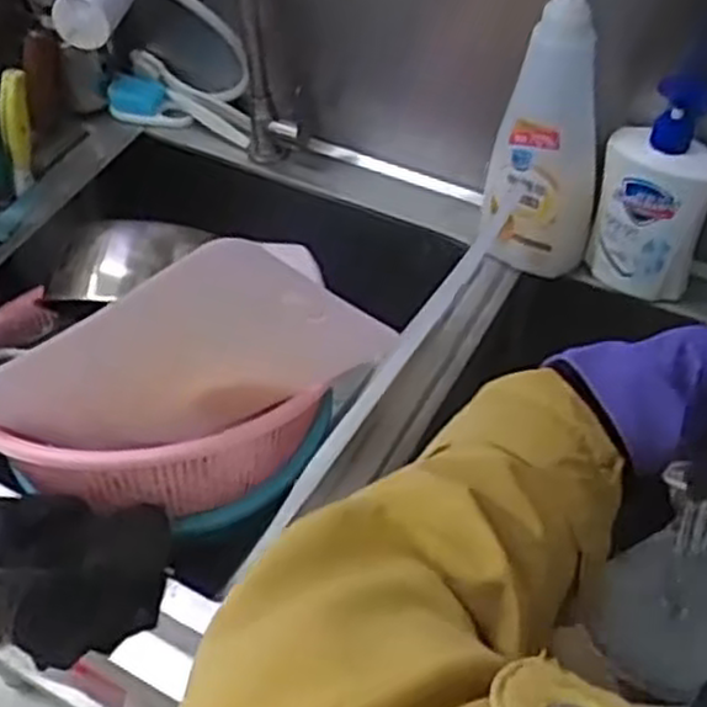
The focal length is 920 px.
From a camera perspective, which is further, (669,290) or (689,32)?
(669,290)

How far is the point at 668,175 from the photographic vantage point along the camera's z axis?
734mm

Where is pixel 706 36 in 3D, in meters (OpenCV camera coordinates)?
(0.262, -0.235, 0.682)

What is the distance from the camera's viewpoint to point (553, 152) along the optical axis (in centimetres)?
75.5

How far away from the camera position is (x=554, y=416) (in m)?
0.42

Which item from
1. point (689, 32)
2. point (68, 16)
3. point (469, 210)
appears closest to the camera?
point (689, 32)

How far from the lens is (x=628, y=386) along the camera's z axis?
18.12 inches

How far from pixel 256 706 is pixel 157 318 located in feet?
1.42

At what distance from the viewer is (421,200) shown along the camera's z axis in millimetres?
941

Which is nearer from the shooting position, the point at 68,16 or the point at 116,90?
the point at 68,16

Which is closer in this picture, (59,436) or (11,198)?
(59,436)

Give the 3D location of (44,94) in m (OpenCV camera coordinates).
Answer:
(-0.358, -0.301, 1.063)

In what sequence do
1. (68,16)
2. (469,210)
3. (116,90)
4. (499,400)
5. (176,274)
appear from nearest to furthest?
(499,400) < (176,274) < (68,16) < (469,210) < (116,90)

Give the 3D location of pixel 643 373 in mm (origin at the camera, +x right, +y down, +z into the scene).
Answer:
(146, 10, 468)

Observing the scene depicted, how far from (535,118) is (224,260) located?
31.2cm

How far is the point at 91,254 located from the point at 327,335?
0.28m

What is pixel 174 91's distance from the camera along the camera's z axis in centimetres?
103.7

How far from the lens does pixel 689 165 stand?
0.73m

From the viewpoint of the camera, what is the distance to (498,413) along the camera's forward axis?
42.3cm

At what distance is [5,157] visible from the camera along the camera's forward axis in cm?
93.1

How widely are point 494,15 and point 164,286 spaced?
52.6cm

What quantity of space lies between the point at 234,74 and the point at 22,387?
0.48 meters

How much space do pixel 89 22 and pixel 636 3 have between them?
453 mm
